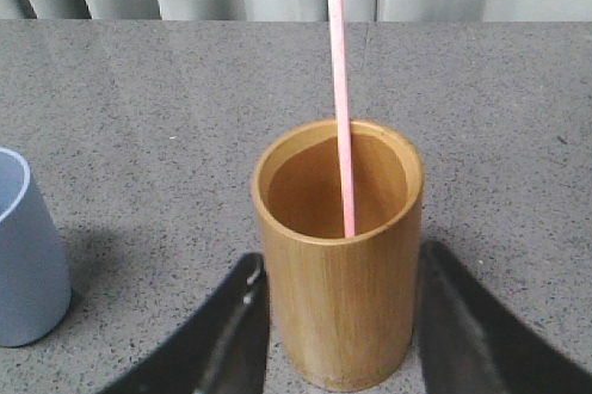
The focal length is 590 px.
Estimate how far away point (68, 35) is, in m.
0.64
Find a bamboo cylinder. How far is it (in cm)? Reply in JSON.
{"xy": [343, 293], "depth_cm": 25.9}
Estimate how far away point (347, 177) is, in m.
0.29
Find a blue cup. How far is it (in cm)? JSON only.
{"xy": [13, 264], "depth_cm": 30.9}
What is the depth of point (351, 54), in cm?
58.8
